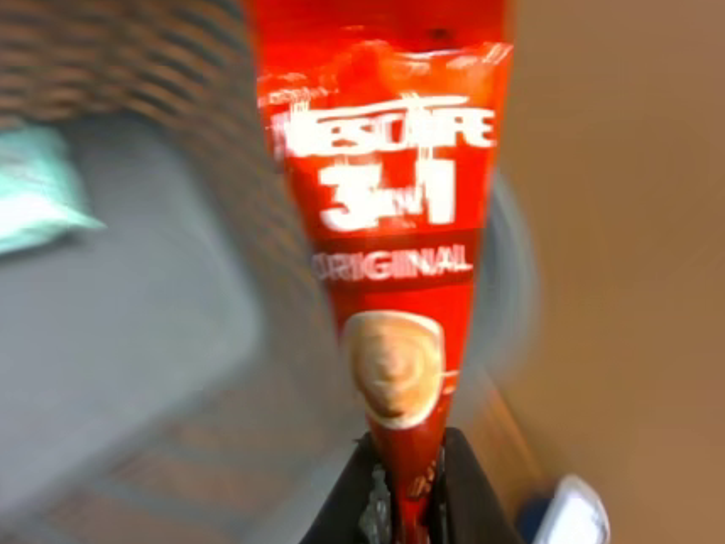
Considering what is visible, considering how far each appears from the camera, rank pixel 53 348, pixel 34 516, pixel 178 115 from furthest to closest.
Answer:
pixel 178 115 > pixel 53 348 > pixel 34 516

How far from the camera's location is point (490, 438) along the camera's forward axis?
672 mm

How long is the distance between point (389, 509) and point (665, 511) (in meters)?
0.702

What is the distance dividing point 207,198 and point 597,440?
0.523 meters

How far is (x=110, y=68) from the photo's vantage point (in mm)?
371

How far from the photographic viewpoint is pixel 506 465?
677mm

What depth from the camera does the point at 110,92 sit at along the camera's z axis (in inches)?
15.66

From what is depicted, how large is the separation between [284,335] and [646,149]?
37.5 cm

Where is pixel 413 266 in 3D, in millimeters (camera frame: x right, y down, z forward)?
(7, -1, 73)

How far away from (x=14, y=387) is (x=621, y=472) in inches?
24.62

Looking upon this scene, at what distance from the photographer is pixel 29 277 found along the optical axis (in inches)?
15.03

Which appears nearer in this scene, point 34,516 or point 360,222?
point 360,222

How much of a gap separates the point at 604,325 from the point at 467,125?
56.4 centimetres

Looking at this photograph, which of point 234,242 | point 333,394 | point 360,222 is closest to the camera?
point 360,222

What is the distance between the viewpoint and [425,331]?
7.5cm

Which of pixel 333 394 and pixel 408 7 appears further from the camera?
pixel 333 394

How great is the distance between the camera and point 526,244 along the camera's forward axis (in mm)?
591

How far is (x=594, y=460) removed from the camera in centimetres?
66.2

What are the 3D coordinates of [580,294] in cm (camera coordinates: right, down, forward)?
(23.6, 2.5, 57.4)

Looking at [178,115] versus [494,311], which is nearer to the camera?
[178,115]

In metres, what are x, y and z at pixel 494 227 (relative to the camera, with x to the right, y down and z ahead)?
(0.149, -0.051, 0.609)

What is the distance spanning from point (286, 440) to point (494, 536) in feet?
1.546

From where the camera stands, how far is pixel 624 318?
0.552 meters
